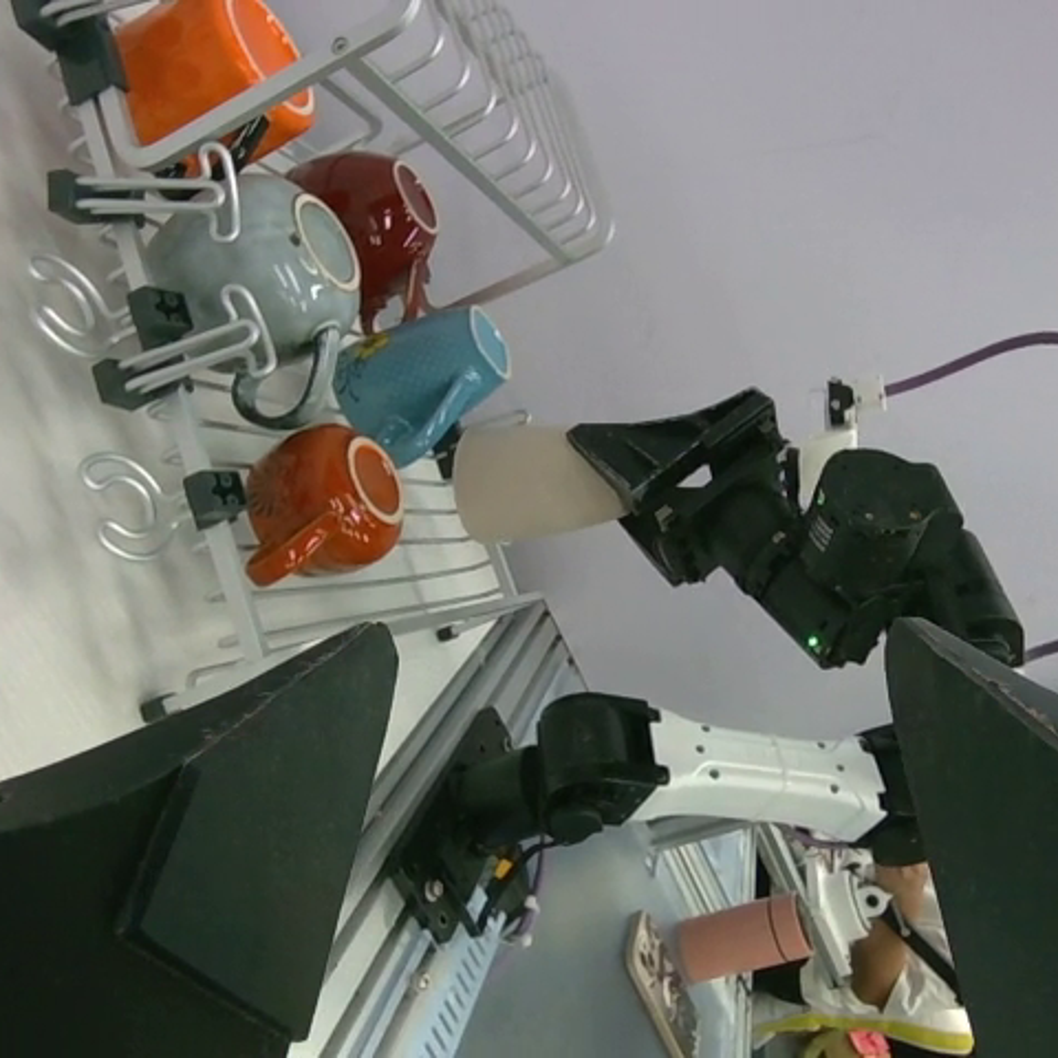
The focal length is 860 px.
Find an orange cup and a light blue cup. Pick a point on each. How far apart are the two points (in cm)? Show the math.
Orange cup: pixel (322, 494), depth ~ 44.3 cm
Light blue cup: pixel (411, 380), depth ~ 56.9 cm
Offset in the image plane ~ 8.2 cm
Depth offset = 56.9 - 44.3 = 12.6 cm
Total distance = sqrt(offset in the image plane**2 + depth offset**2) = sqrt(8.2**2 + 12.6**2) = 15.0 cm
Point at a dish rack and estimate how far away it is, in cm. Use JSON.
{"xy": [503, 126], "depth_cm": 48.6}
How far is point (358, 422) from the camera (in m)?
0.578
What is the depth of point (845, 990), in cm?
150.2
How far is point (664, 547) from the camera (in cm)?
50.9
